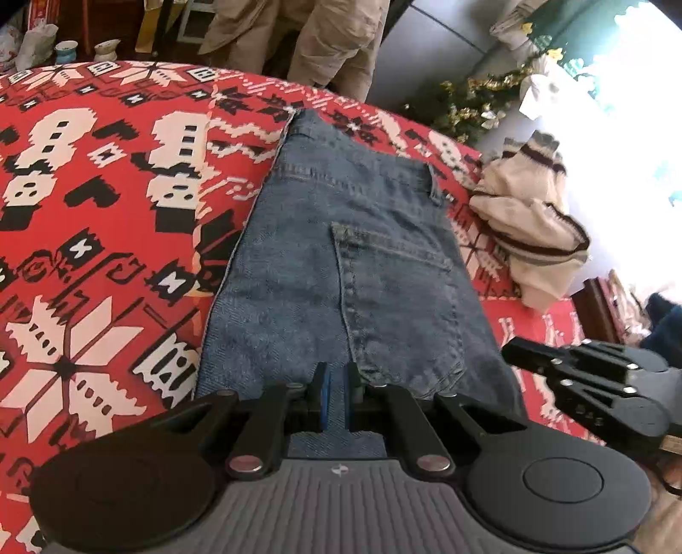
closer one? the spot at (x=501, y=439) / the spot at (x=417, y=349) The spot at (x=501, y=439).
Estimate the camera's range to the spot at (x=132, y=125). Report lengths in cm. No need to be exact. About 20 cm.
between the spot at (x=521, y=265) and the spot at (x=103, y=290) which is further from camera The spot at (x=521, y=265).
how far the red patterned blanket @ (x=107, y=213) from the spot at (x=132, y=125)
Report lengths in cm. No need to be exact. About 10 cm.
